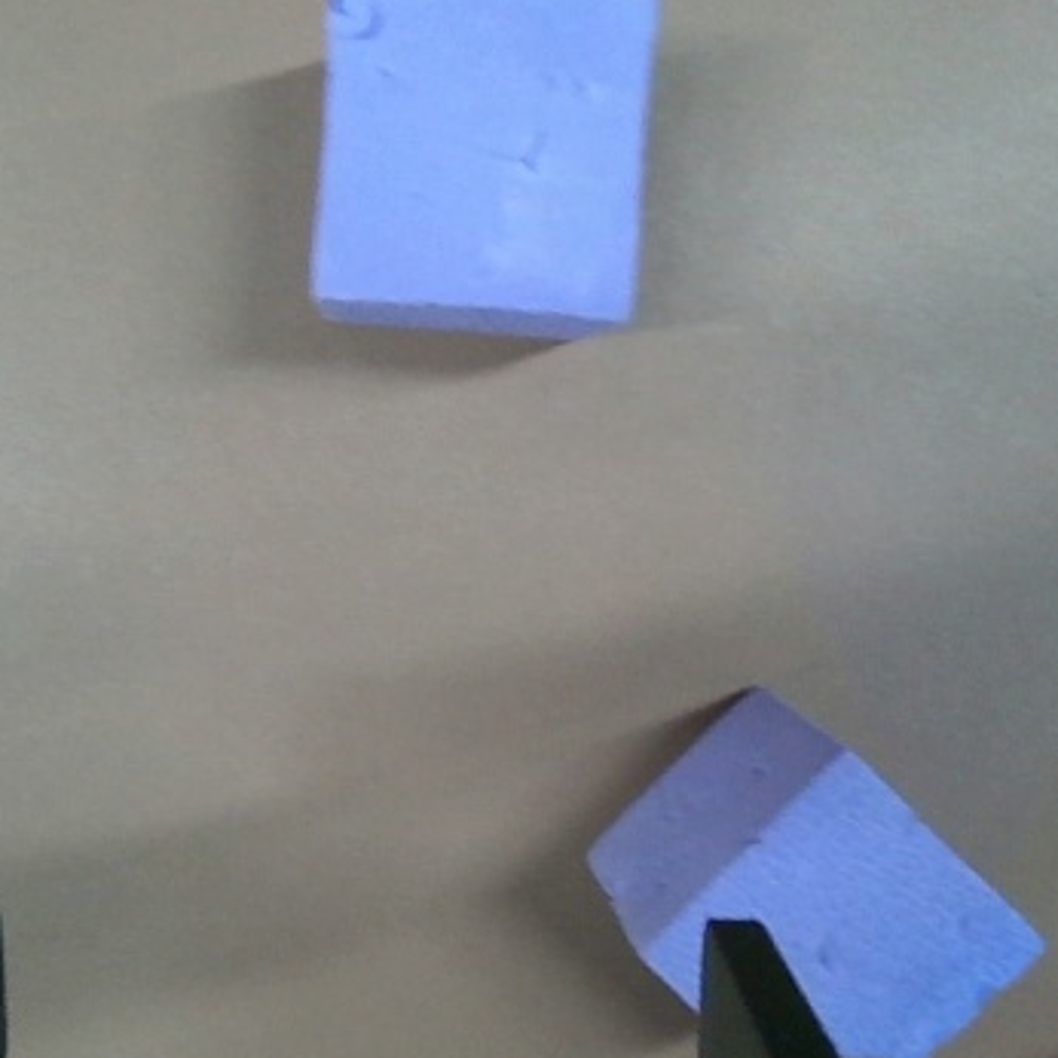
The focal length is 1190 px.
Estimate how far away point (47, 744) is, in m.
0.281
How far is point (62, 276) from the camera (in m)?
0.272
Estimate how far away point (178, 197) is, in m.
0.272
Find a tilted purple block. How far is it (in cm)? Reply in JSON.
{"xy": [817, 876], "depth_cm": 22.9}
